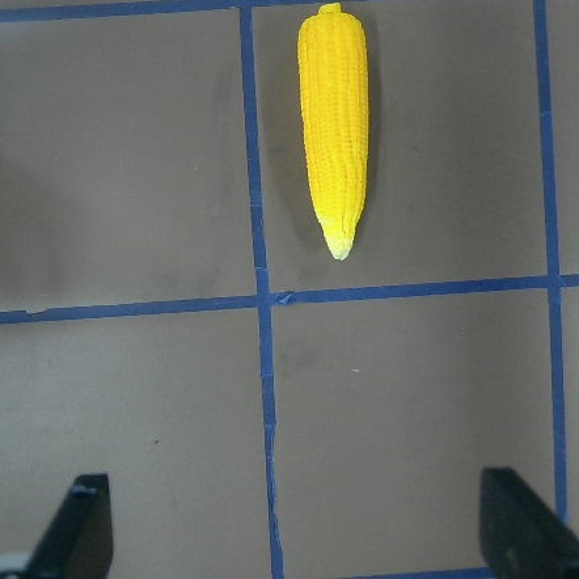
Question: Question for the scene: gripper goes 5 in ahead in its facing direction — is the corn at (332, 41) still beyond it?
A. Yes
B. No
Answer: A.

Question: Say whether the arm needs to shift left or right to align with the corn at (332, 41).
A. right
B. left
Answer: A.

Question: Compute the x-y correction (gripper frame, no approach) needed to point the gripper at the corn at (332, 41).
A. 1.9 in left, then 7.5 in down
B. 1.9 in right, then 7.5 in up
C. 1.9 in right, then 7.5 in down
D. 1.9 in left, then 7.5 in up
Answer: B.

